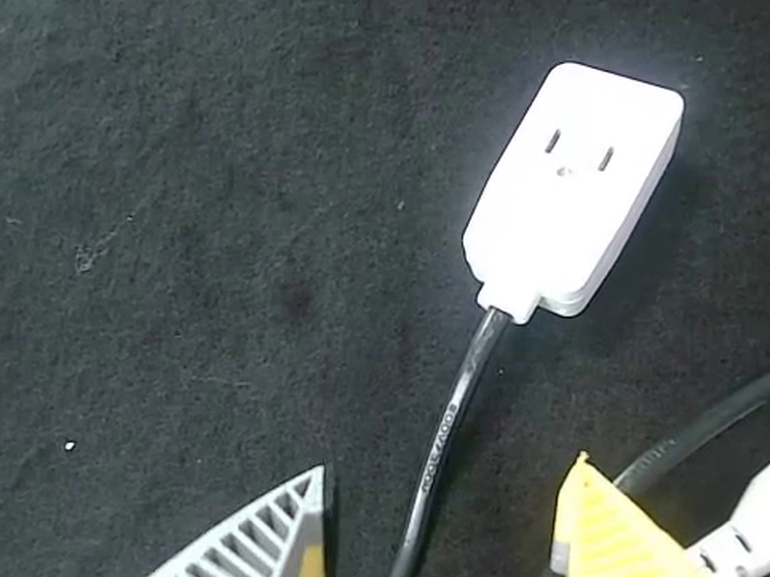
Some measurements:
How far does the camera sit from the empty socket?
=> 15.0 cm.
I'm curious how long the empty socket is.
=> 5.5 cm.
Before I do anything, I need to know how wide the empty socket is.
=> 3.1 cm.
